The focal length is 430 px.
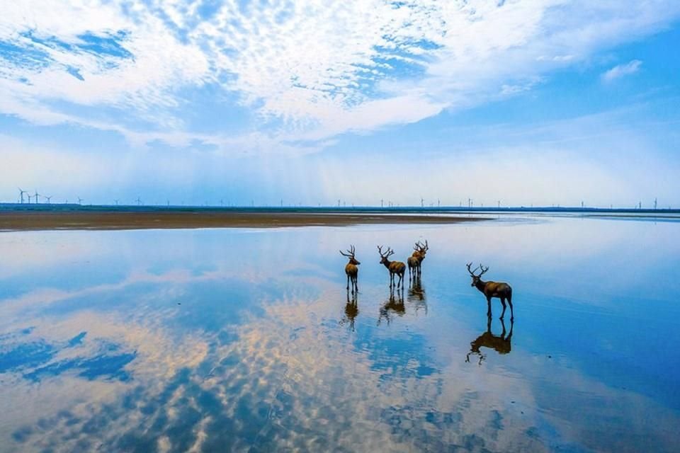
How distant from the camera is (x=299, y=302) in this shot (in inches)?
527

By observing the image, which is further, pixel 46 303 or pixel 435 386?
pixel 46 303

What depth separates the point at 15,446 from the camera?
5.62 m

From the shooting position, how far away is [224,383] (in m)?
7.44

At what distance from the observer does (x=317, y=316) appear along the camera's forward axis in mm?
11859

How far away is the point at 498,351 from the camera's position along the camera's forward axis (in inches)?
362

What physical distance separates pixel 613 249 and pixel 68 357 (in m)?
30.3

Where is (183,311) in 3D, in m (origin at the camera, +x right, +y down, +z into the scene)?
(-4.37, 2.38, 12.02)

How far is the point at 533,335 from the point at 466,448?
18.0ft

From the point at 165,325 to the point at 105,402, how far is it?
408 centimetres

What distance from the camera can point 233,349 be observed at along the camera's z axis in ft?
29.8

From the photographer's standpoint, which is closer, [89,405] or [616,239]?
[89,405]

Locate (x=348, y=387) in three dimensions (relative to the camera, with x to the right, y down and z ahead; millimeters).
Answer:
(150, 2737, 7320)

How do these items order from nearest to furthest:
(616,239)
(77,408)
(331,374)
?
(77,408) → (331,374) → (616,239)

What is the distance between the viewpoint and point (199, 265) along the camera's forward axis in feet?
65.7

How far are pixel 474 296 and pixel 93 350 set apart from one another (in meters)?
11.1

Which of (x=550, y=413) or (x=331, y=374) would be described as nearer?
(x=550, y=413)

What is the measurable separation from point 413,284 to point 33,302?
12.7 meters

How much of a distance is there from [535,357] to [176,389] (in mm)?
6944

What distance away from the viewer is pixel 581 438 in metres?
5.88

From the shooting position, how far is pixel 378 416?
20.9 ft

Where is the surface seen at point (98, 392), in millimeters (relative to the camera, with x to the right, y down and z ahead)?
(-3979, 2740, 7109)

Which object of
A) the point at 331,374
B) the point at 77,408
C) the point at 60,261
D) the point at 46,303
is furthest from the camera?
the point at 60,261
